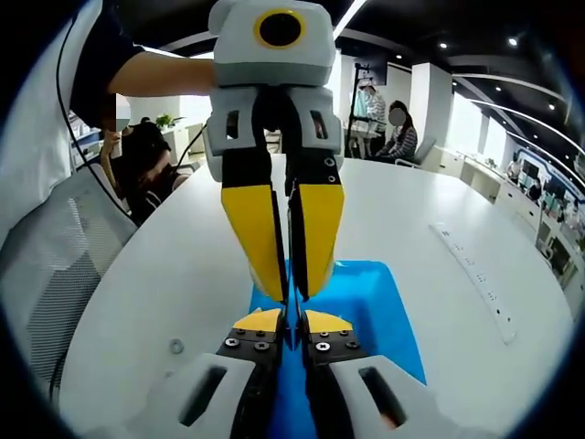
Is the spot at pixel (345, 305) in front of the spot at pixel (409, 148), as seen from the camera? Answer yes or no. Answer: Yes
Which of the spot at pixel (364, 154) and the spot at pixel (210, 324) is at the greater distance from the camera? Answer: The spot at pixel (364, 154) is further away.
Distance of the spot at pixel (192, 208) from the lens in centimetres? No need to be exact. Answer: Depth: 34 cm.
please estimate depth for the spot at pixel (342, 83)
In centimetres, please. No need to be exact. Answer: The spot at pixel (342, 83) sits about 312 cm away.
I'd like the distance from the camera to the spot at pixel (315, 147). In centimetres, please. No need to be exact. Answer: Around 10 cm.
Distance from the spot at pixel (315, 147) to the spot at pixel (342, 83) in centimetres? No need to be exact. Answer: Best guess: 429 cm.
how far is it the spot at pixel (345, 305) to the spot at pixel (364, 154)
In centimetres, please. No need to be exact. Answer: My estimate is 227 cm.
